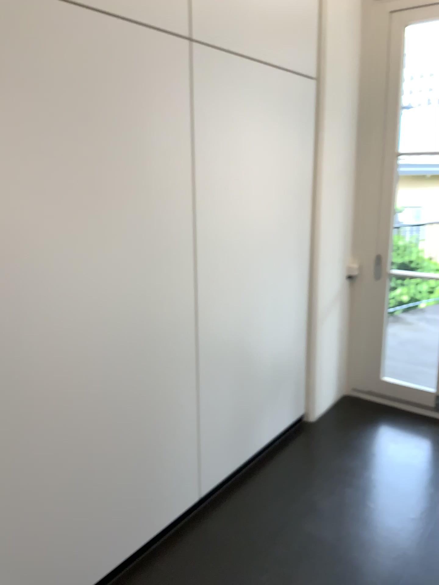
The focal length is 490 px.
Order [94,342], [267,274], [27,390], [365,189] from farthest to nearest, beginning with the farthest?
[365,189] > [267,274] > [94,342] > [27,390]

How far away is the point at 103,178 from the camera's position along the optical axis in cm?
172

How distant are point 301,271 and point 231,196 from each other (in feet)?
2.94

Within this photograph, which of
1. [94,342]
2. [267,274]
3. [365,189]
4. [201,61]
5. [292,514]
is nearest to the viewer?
[94,342]

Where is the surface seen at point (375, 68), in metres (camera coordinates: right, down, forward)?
(1.00, -1.40, 3.17)

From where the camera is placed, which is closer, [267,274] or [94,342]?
[94,342]

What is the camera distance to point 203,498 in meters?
2.48

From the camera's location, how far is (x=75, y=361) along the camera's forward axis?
1719 mm

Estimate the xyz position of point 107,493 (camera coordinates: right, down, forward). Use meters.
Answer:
(-0.43, 0.81, 1.92)

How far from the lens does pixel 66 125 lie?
1.57 m

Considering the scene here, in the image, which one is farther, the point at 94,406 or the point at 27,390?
the point at 94,406

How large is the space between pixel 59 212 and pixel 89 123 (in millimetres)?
318

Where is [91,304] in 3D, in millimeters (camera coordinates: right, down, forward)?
(-449, 63, 1743)

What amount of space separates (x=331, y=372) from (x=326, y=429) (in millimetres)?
434

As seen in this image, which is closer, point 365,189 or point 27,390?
point 27,390

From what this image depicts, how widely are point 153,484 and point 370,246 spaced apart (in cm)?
215

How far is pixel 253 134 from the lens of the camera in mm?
2436

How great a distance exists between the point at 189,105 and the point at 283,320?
1400 mm

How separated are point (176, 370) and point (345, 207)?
1.84 metres

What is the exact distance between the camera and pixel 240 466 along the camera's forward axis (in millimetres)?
2760

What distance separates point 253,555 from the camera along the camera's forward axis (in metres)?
2.14

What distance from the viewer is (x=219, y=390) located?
2.48 m

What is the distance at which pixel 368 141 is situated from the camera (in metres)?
3.28
